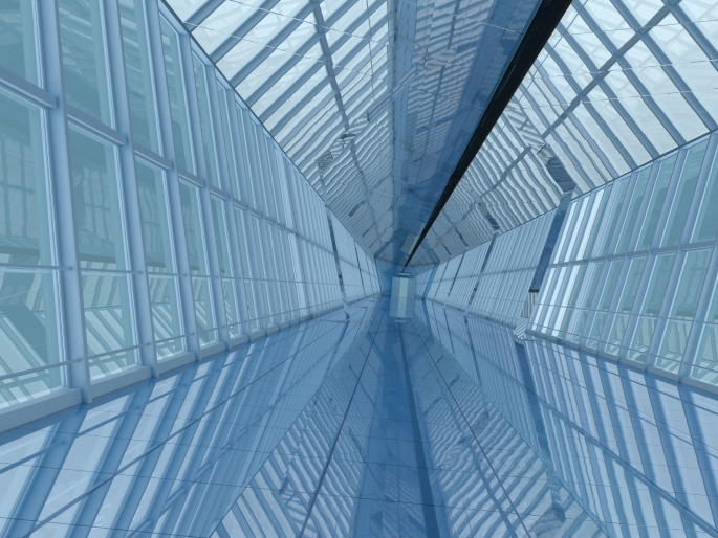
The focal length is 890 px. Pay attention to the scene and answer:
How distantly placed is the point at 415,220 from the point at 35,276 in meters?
14.8

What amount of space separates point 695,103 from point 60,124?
992 cm

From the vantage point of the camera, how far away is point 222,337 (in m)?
13.3

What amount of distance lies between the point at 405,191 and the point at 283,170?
12.3 ft

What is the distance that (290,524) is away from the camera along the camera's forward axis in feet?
14.3

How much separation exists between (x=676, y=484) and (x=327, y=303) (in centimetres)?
1982

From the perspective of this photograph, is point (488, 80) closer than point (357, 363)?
Yes

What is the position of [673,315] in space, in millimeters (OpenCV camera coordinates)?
(10417, 1501, 30683)

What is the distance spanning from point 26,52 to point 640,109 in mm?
25842

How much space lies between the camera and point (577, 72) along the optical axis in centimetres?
1044

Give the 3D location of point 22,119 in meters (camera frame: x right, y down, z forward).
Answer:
(-11.56, -5.04, 30.90)

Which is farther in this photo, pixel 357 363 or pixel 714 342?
pixel 714 342

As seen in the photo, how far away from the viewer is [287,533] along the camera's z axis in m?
4.23

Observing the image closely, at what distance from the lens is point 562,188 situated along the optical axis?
1037 inches

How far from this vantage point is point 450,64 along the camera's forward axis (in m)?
10.6

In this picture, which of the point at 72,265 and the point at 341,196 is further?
the point at 341,196

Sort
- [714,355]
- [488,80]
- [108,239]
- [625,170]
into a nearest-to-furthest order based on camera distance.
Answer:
1. [488,80]
2. [625,170]
3. [108,239]
4. [714,355]

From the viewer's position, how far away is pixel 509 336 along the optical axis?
87.3ft

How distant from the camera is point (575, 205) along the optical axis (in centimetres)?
2556

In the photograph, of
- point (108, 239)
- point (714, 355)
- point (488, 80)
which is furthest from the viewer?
point (714, 355)

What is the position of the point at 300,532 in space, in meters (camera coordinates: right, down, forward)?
(-0.24, 1.06, 4.26)

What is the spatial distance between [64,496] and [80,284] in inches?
121

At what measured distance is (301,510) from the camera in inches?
183
